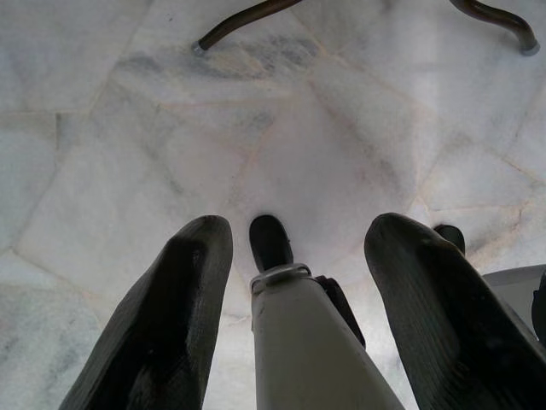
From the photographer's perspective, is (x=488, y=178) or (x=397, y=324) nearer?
(x=397, y=324)

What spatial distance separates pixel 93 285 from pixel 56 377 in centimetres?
20.1

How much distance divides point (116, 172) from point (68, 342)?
0.36m

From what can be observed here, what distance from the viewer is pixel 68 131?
2.267ft

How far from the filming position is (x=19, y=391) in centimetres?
69.1

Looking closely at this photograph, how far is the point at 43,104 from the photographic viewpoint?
27.29 inches

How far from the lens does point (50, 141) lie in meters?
0.69

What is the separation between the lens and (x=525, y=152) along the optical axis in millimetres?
680

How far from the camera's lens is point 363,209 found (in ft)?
2.23

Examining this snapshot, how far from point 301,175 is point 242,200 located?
12.6cm

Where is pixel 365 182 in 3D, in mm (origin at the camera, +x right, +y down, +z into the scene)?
(180, -39, 681)

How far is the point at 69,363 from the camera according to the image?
2.256 ft

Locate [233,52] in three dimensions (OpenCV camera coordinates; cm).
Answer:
(-8.2, -29.9, 68.7)

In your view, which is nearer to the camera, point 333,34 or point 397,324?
point 397,324

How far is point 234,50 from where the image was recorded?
2.254 ft

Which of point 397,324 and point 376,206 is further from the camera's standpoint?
point 376,206

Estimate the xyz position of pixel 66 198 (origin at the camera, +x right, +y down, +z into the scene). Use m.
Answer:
(-0.419, -0.007, 0.689)

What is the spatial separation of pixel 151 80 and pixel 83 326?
51.4 cm

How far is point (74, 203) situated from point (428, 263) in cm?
75.5

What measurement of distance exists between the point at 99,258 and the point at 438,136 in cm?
72.1

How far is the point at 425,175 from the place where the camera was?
68.1 centimetres
